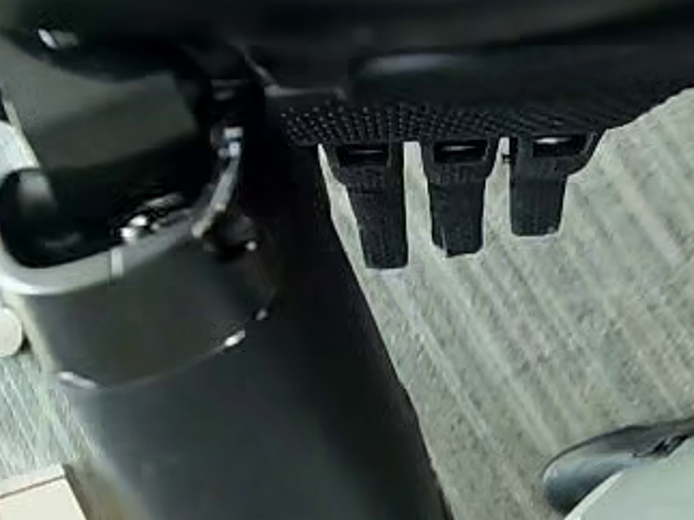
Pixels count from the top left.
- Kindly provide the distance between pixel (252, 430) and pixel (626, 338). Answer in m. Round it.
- Roughly 0.56 m
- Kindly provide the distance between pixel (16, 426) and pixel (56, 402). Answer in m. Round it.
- Roughly 0.07 m
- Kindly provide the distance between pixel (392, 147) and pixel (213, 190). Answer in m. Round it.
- Roughly 0.06 m
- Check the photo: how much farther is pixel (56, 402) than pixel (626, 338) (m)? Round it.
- Roughly 0.21 m
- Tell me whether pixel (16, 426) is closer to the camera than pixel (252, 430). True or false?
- False
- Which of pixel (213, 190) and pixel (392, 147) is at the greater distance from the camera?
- Pixel (392, 147)
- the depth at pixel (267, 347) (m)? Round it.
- Roughly 0.07 m
